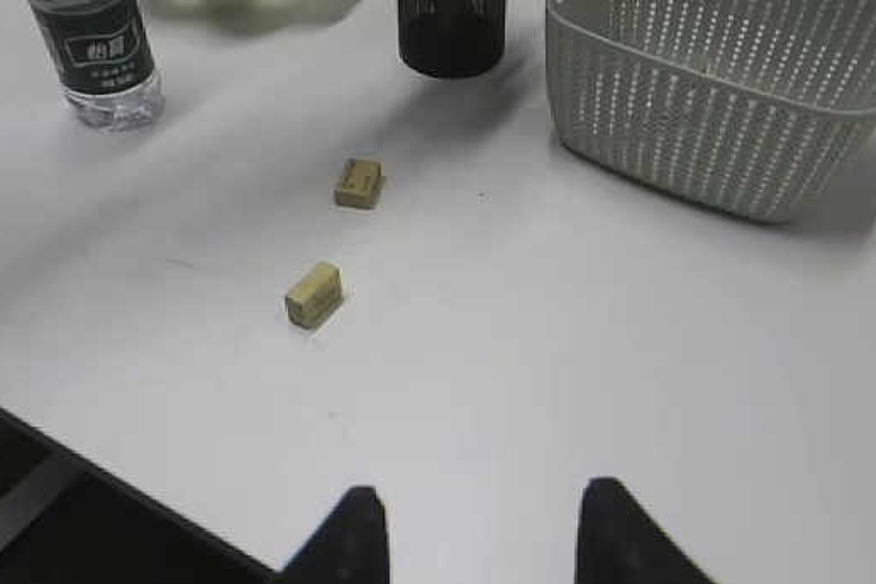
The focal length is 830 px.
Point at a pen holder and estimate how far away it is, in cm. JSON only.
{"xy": [453, 38], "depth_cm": 57.4}
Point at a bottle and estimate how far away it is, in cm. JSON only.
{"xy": [99, 58], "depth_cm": 50.4}
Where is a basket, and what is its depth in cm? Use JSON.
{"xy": [729, 102], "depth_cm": 44.8}
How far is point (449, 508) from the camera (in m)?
0.380
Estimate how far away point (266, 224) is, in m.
0.493
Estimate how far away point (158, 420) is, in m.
0.406
